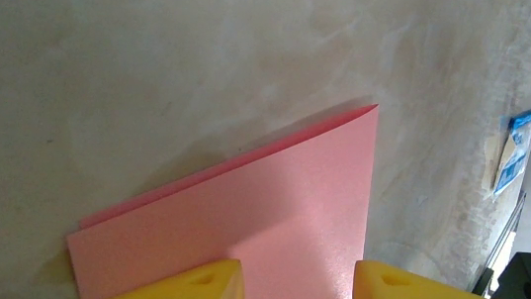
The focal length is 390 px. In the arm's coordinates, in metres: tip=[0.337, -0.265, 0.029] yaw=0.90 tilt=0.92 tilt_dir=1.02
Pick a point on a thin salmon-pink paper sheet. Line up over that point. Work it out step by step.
Thin salmon-pink paper sheet: pixel (282, 208)
Where the gripper would land: (252, 254)
Offset right in the picture ~ 0.012 m
Offset up in the picture ~ 0.009 m
Picture right, in the arm's axes = (cos(yaw), sin(yaw)) = (cos(0.90), sin(0.90)) = (0.622, 0.783)
Picture up, in the arm's axes = (-sin(yaw), cos(yaw)) = (-0.783, 0.622)
Move = offset right * picture right + offset up * picture up = 0.012 * (0.622, 0.783) + 0.009 * (-0.783, 0.622) = (0.000, 0.015) m
Goal = tip + move = (0.337, -0.265) + (0.000, 0.015) = (0.337, -0.250) m
Distance to move = sqrt(0.000**2 + 0.015**2) = 0.015 m
Lined up before moving (within 0.02 m)? 0.015 < 0.02, so yes
